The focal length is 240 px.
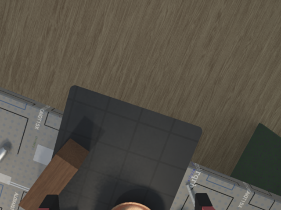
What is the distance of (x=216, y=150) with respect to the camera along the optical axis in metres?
1.315

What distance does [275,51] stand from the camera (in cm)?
117.8

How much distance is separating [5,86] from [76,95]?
1.078 metres

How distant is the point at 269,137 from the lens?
3.702 feet

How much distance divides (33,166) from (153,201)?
0.749ft

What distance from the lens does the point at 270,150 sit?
1081 millimetres

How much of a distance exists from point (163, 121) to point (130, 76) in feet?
2.816

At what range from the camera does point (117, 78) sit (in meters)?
1.254

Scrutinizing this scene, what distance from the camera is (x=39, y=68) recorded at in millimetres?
1264

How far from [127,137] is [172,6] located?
920 millimetres

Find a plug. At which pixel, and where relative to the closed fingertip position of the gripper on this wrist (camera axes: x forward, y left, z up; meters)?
(0, 155), offset (0.254, 0.233, -0.018)

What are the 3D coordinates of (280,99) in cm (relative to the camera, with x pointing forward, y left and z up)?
(123.1, -70.9, 2.6)

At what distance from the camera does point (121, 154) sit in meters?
0.430

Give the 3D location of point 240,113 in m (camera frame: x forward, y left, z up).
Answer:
(1.260, -0.516, -0.047)

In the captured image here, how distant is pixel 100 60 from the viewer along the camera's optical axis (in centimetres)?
123.7

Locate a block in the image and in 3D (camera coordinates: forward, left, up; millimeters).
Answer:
(55,174), at (374, 130, -107)
